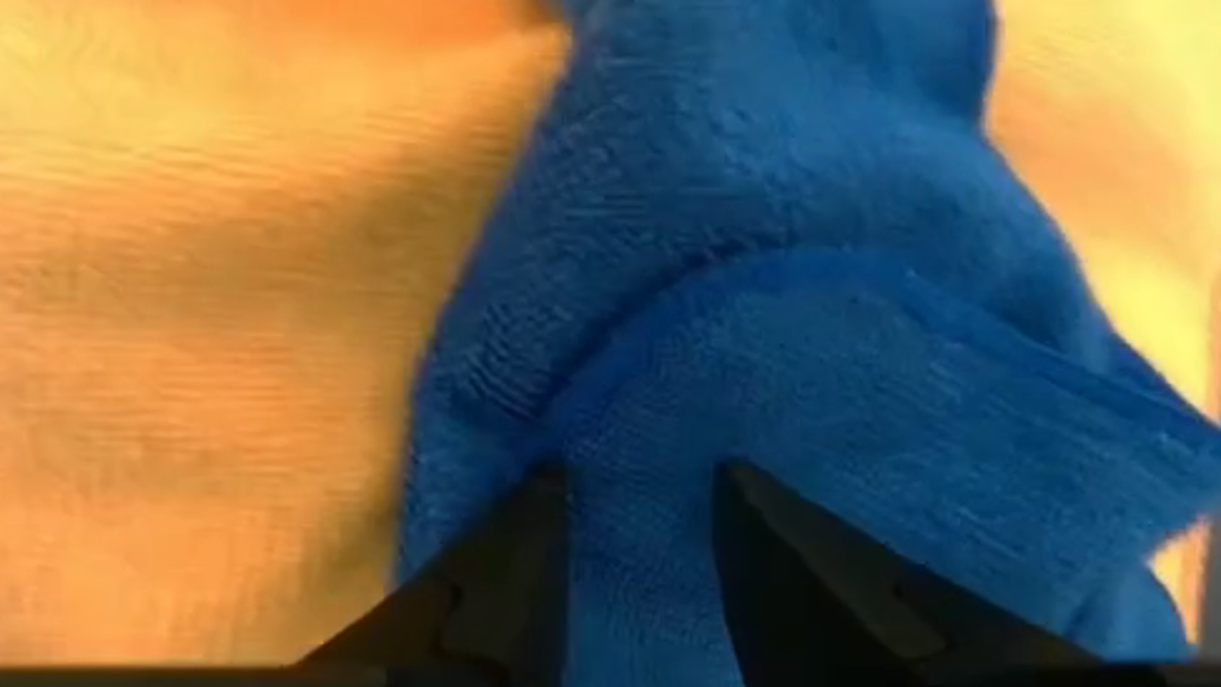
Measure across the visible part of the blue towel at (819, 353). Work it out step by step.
True span ~ 10.2 cm
Edges: (427, 353), (1137, 353)
Span in pixels = 1137 - 427 = 710 px
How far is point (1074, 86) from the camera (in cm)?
13.7
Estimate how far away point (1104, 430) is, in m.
0.108
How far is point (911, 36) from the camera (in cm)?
11.3
